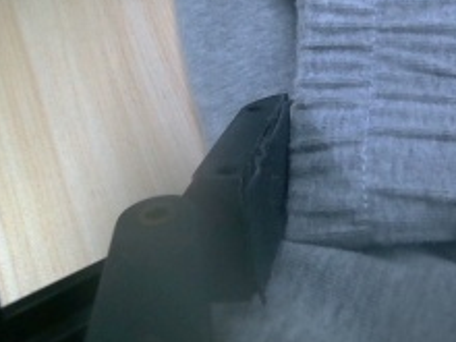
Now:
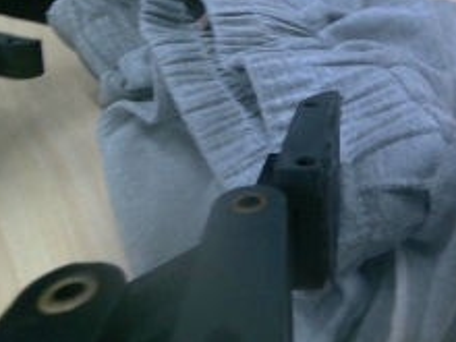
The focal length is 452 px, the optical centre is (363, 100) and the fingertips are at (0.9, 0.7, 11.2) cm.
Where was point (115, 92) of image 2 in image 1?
out of view
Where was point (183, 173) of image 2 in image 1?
[284, 36]
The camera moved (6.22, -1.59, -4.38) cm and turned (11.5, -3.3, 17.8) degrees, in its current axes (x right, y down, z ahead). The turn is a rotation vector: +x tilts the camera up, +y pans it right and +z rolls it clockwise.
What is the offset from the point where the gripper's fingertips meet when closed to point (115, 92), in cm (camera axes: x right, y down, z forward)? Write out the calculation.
Match in image 1: out of view, so can't triangulate
Depth by eye: about 22.5 cm
Right of the camera: about -12.5 cm
Down from the camera: about -0.4 cm
From the fingertips = (right, down, depth) - fingertips = (-12.5, -0.4, 22.5) - (0.9, 0.7, 11.2) = (-13.4, -1.1, 11.3) cm
Would the fingertips close on that exact spot? no
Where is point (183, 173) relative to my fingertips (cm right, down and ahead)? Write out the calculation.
Match in image 1: (284, 36)
Lens distortion: small
With the camera's turn undone = (284, 36) rotated by (-11.5, 3.3, -17.8) degrees = (309, 149)
Parallax in x = 309 - 183 = 126 px
Pixels from centre = 309 - 363 = -54 px
Depth = (focal length * move right - pixels from centre * move ahead) / parallax = (452 * 6.22 - (-54) * (-4.38)) / 126 = (2811.44 - 236.52) / 126 = 2574.92 / 126 = 20.4 cm
Right of the camera = (x - centre x) * depth / focal length = (183 - 363) * 20.4 / 452 = -8.1 cm
Down from the camera = (y - centre y) * depth / focal length = (173 - 100) * 20.4 / 452 = 3.3 cm
From the fingertips = (right, down, depth) - fingertips = (-8.1, 3.3, 20.4) - (0.9, 0.7, 11.2) = (-9.0, 2.6, 9.2) cm
Would the fingertips close on that exact spot? no
